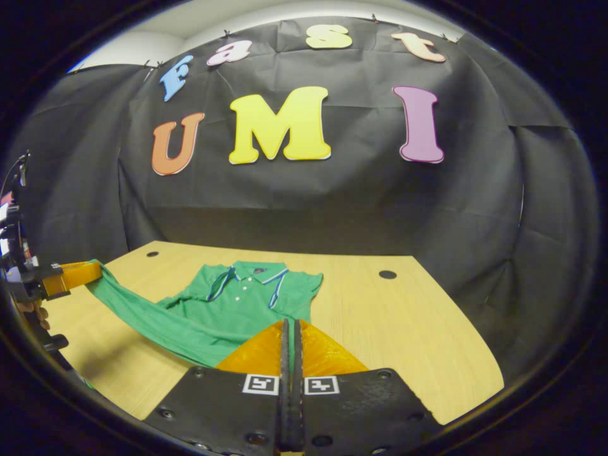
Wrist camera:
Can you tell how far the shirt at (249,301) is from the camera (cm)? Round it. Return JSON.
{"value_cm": 42}

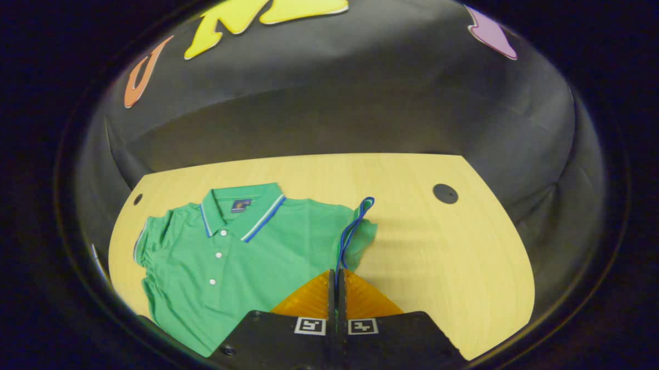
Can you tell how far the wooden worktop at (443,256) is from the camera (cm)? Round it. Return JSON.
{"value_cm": 19}

